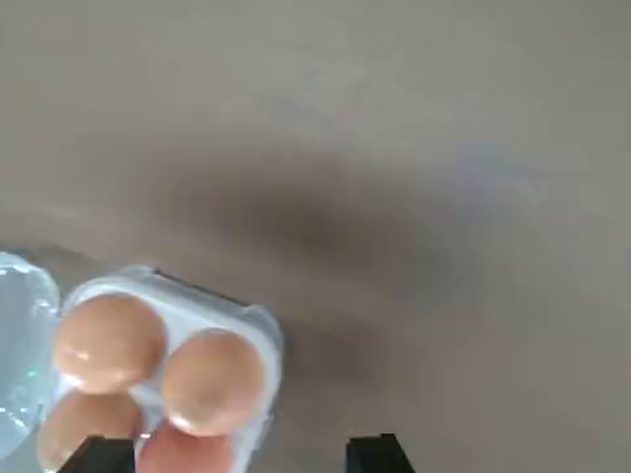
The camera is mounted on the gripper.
Can you estimate how wide the orange-brown egg seen at (x=213, y=373) actually is?
Answer: Roughly 4.4 cm.
The orange-brown egg seen at (x=213, y=373) — depth?
Answer: Roughly 21.4 cm.
